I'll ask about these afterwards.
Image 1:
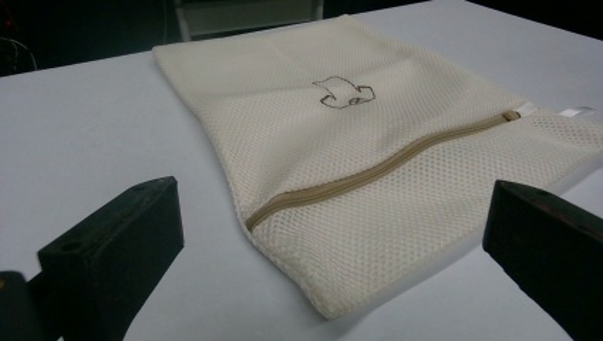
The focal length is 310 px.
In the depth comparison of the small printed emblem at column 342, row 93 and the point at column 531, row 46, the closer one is the small printed emblem at column 342, row 93.
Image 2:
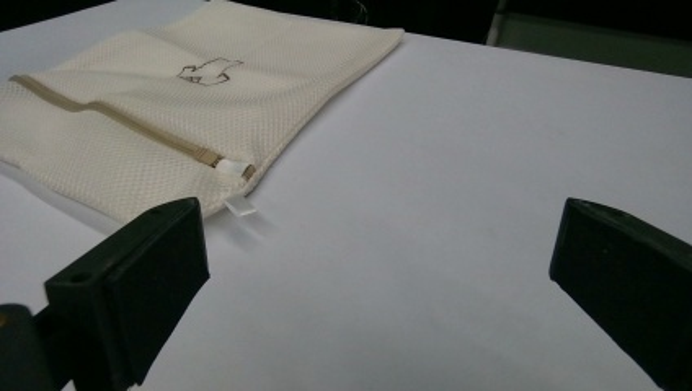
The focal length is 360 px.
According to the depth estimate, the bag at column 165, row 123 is 10.3 inches from the camera.
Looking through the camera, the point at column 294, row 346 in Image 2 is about 6.4 inches away.
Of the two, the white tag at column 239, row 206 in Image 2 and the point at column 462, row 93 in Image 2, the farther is the point at column 462, row 93 in Image 2.
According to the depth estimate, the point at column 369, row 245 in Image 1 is 7.4 inches from the camera.
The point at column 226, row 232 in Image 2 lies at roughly 8.2 inches from the camera.
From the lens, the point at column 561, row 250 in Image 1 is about 2.6 inches away.
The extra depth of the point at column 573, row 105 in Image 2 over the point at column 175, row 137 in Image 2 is 2.6 inches.
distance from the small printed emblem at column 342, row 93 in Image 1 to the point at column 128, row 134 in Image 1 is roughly 8.1 inches
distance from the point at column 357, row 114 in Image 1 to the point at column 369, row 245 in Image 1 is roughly 5.4 inches
